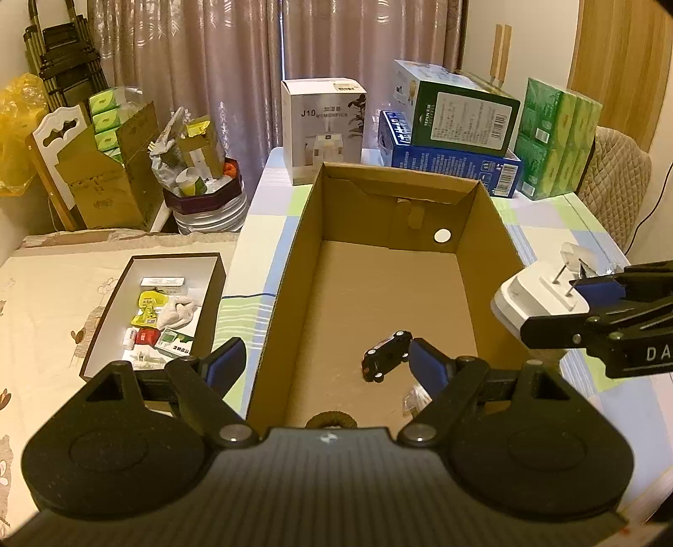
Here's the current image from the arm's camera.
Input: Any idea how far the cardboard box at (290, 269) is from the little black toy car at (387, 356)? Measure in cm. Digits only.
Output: 13.8
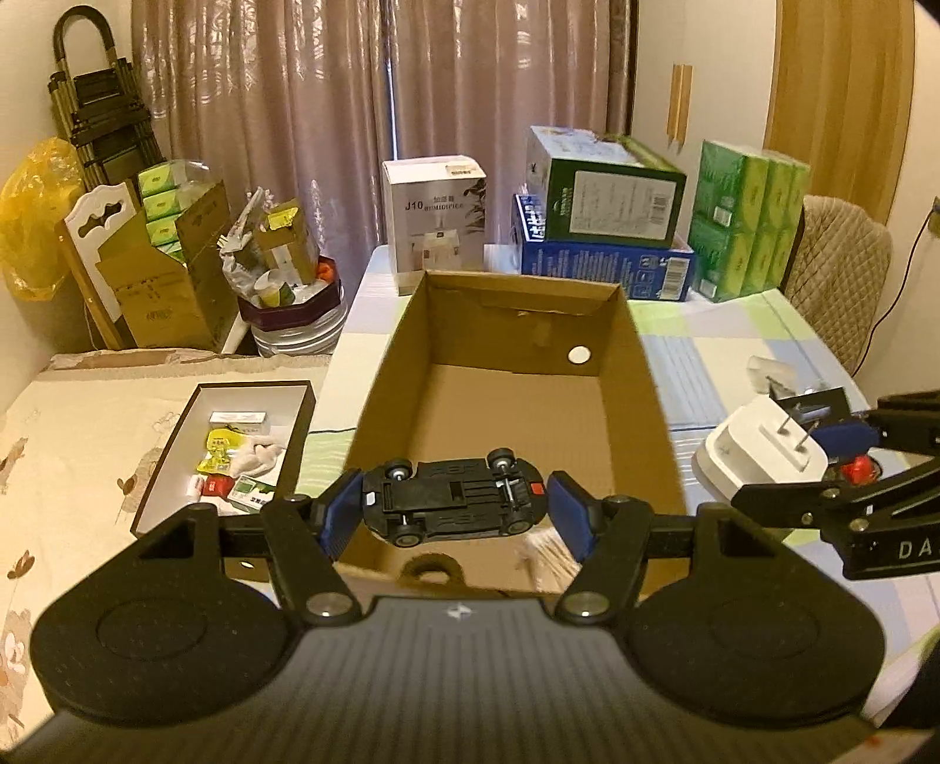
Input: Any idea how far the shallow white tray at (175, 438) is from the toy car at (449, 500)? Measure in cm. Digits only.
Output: 72.5
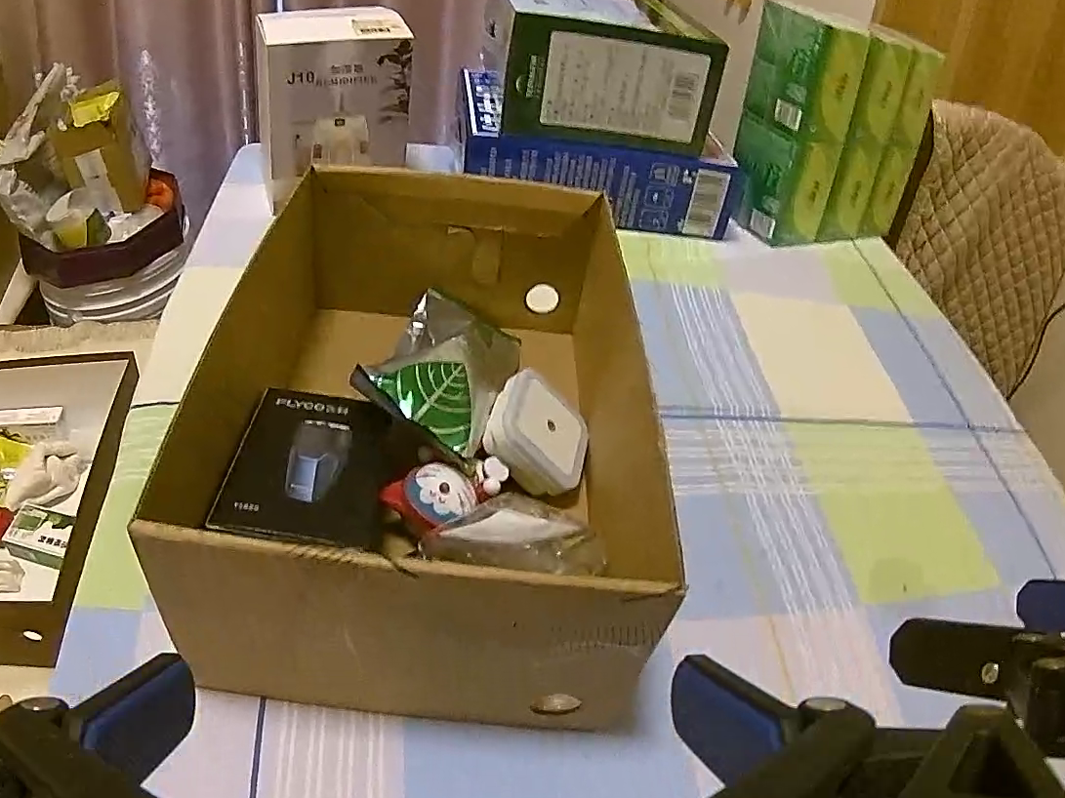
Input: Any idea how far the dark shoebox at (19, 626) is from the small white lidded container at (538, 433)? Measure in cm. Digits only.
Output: 48.0
